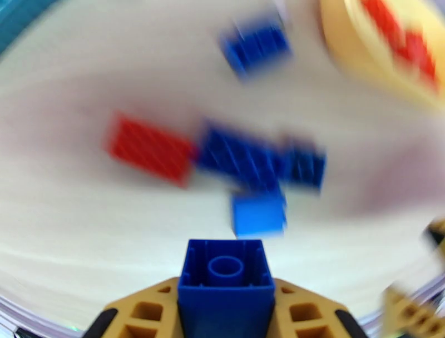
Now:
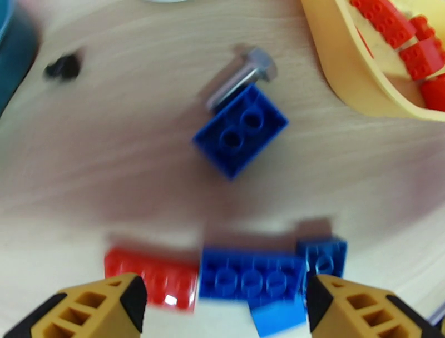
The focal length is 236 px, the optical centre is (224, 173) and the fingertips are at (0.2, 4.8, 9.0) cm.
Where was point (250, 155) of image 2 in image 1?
[260, 58]
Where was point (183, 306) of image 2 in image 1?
[176, 175]
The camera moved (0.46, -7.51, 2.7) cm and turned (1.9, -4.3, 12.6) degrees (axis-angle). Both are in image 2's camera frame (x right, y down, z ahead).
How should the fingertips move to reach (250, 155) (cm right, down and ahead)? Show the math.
Match in image 1: (260, 58)
Lens distortion: too large to triangulate
Depth ~ 13.0 cm
Right of the camera = (x - centre x) * depth / focal length = (250 - 224) * 13.0 / 236 = 1.4 cm
Down from the camera = (y - centre y) * depth / focal length = (155 - 173) * 13.0 / 236 = -1.0 cm
Offset = (right, down, depth) - fingertips = (1.4, -1.0, 13.0) - (0.2, 4.8, 9.0) = (1.2, -5.8, 4.0) cm
Between the fingers? no
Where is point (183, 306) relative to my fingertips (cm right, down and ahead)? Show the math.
Match in image 1: (176, 175)
Lens distortion: too large to triangulate
Depth ~ 13.3 cm
Right of the camera ~ -2.6 cm
Down from the camera ~ 8.6 cm
Offset = (right, down, depth) - fingertips = (-2.6, 8.6, 13.3) - (0.2, 4.8, 9.0) = (-2.8, 3.8, 4.3) cm
Between the fingers? no
